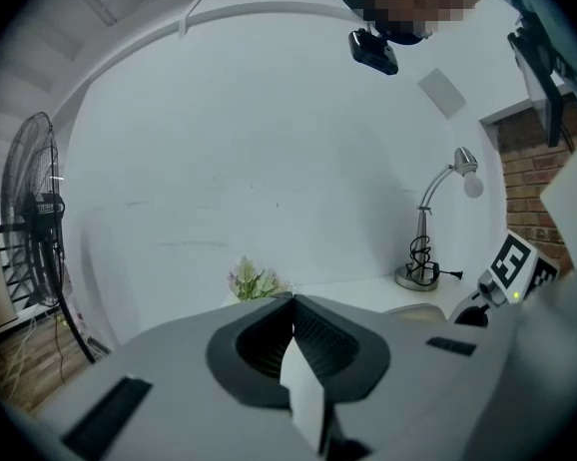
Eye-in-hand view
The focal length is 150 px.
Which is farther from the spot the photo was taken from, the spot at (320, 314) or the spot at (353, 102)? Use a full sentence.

Between the spot at (320, 314) and the spot at (353, 102), the more distant from the lens is the spot at (353, 102).

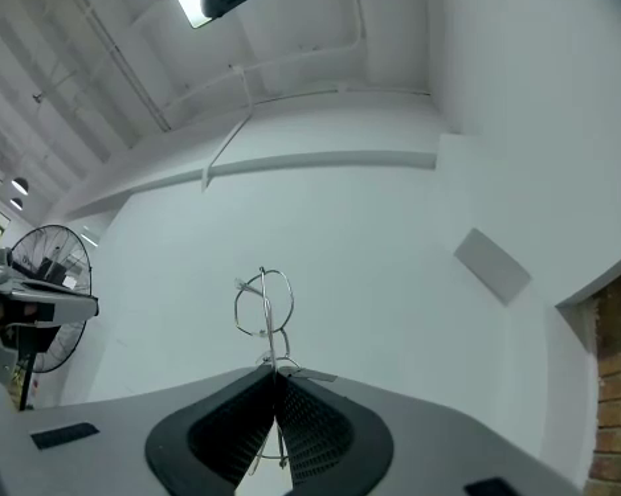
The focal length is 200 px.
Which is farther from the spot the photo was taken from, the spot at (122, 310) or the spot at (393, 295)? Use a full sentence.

Between the spot at (122, 310) and the spot at (393, 295), the more distant from the lens is the spot at (122, 310).

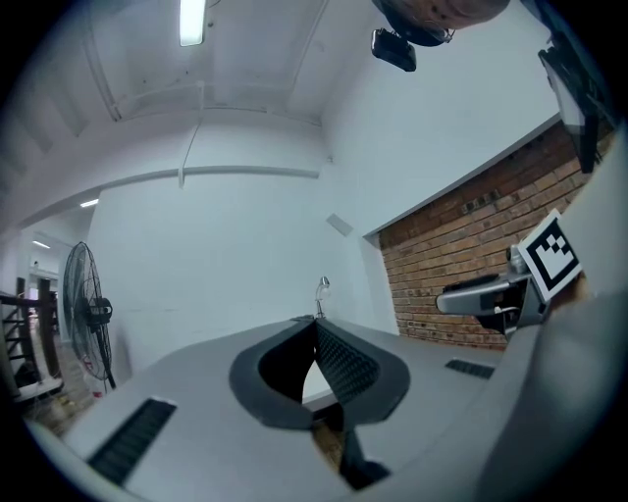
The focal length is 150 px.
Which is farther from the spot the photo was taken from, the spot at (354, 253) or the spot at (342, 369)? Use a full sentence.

Between the spot at (354, 253) and the spot at (342, 369), the more distant from the lens is the spot at (354, 253).

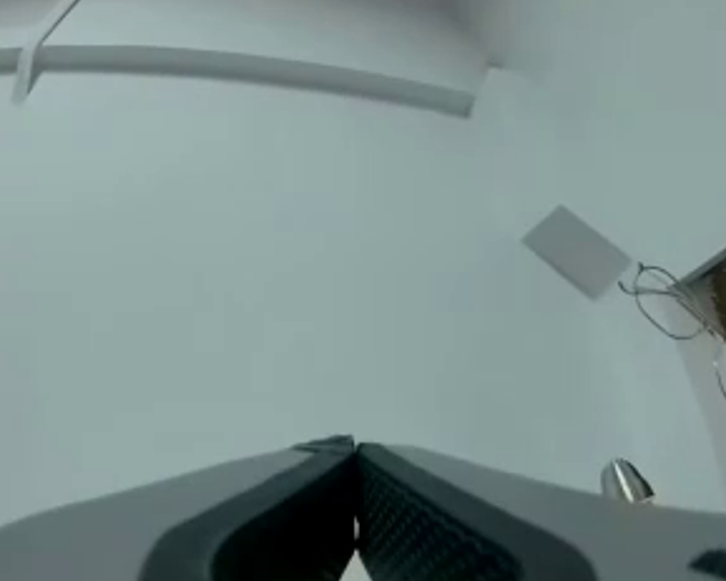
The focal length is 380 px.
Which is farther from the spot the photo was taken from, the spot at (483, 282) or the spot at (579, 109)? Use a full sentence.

Between the spot at (483, 282) and the spot at (579, 109), the more distant from the lens is the spot at (579, 109).

